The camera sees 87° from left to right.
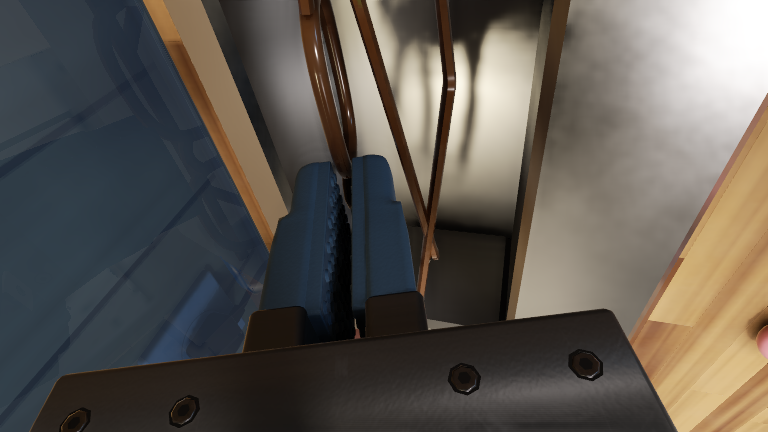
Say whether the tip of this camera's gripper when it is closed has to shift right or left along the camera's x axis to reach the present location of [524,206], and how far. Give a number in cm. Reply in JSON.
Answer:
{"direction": "right", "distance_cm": 5.5}

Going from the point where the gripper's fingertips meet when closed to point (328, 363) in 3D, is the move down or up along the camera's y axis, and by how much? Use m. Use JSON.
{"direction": "down", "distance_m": 0.027}

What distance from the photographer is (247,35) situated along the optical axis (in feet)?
0.40

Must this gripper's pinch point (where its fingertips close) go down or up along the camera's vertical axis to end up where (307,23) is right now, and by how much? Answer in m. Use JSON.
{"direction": "up", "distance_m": 0.041}

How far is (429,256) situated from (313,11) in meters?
0.09

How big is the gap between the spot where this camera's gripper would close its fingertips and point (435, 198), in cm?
2.7

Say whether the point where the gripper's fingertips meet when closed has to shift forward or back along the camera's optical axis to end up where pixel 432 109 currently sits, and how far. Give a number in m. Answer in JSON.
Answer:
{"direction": "forward", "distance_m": 0.053}

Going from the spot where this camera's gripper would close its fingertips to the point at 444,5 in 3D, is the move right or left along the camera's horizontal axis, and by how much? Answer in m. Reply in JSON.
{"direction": "right", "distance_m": 0.026}

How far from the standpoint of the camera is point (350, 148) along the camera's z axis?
137mm

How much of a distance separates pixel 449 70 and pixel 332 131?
35 mm

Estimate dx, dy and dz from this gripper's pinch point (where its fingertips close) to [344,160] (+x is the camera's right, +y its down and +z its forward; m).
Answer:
(-0.001, -0.012, -0.016)

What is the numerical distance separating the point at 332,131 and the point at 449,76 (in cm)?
3.4

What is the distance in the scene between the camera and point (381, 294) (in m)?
0.08

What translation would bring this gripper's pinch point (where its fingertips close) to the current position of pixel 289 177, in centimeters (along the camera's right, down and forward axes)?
(-2.6, -1.1, 2.1)

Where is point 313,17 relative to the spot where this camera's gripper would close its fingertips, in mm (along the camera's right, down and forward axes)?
(-6, -43, -37)

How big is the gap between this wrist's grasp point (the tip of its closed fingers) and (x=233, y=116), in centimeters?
4.9

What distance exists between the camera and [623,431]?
0.172 feet

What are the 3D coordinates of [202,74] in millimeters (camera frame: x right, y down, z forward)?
(-55, -43, 123)

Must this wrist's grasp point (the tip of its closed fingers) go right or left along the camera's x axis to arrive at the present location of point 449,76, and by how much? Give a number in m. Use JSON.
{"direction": "right", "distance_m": 0.027}

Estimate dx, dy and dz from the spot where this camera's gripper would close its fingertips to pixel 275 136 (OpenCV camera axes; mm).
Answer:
(-28, -24, 9)
